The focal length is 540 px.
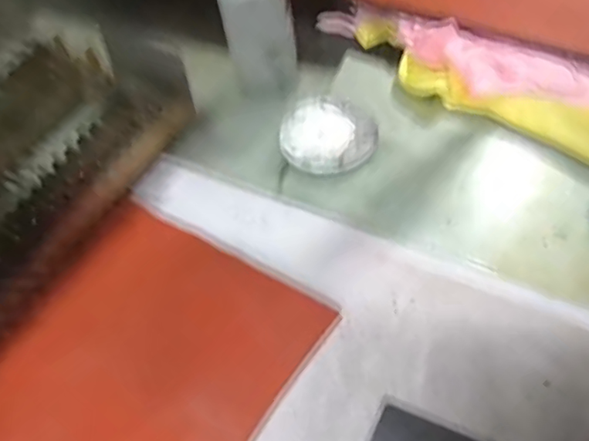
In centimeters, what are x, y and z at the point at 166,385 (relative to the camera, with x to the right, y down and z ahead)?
(-8.8, 11.4, 37.0)

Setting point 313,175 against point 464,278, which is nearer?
point 464,278

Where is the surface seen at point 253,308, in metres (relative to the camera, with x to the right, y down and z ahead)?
(-0.029, 0.064, 0.391)

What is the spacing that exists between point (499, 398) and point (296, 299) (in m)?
0.155

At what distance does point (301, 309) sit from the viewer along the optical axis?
38.6cm

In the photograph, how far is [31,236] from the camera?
1.489ft

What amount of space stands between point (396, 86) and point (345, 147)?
0.281 ft

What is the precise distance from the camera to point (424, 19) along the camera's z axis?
51.2cm

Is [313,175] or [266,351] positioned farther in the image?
[313,175]

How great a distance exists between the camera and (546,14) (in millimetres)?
478

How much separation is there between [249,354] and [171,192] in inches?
6.31

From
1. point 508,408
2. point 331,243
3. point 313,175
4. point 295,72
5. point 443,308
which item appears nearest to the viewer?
point 508,408

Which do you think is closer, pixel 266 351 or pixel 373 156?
pixel 266 351

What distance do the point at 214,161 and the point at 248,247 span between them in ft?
0.330

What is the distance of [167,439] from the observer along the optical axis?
0.350m

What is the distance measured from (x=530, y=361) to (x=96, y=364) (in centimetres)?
30.1

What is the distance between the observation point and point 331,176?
45.5cm

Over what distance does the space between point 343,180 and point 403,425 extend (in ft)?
0.676

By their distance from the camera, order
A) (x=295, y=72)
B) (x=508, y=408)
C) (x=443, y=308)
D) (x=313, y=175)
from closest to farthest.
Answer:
(x=508, y=408), (x=443, y=308), (x=313, y=175), (x=295, y=72)

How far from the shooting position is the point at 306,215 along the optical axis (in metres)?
0.429

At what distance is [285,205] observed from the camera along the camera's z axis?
438mm

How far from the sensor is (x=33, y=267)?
0.428 metres

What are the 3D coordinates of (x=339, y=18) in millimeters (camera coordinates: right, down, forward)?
(46, -201, 550)
